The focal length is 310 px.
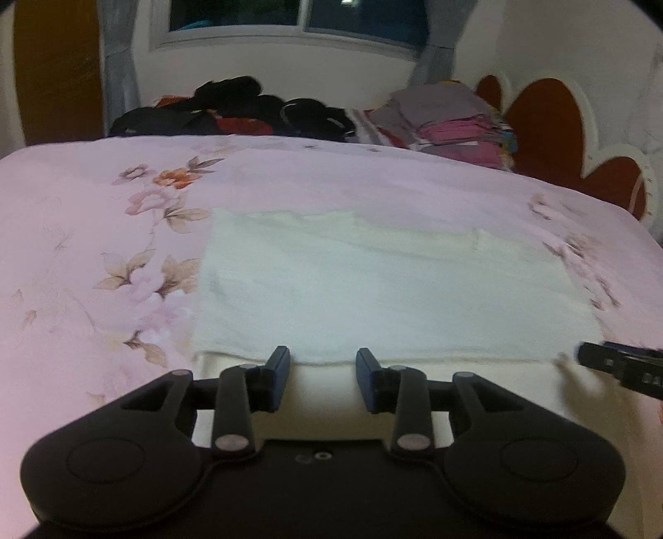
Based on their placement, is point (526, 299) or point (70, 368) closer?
point (70, 368)

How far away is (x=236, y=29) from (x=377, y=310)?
1.895 m

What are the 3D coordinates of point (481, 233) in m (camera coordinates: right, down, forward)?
(0.183, -0.056, 0.327)

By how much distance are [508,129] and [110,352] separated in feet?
5.488

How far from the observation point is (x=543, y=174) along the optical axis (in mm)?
1134

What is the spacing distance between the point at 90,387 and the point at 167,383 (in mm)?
122

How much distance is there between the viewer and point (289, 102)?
42.49 inches

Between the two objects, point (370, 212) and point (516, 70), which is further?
point (516, 70)

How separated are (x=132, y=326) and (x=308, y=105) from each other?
113.8 cm

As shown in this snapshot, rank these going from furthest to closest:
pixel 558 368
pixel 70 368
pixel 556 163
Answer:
pixel 556 163 > pixel 558 368 > pixel 70 368

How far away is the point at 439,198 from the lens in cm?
37.8

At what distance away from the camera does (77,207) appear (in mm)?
265

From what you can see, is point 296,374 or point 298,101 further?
point 298,101

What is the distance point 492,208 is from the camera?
0.397m

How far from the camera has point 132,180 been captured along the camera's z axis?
0.307m

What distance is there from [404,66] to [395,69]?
6.0cm

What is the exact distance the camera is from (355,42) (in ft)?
4.666

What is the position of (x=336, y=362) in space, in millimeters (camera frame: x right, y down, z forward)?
(7, 51, 191)

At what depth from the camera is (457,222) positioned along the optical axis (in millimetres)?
349

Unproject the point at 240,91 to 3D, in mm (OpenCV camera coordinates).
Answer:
(-387, -856, 1157)

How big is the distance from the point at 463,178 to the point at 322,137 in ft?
2.584

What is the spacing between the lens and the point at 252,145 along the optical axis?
415 millimetres

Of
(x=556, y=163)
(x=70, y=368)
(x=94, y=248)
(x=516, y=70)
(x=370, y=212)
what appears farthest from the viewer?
(x=516, y=70)
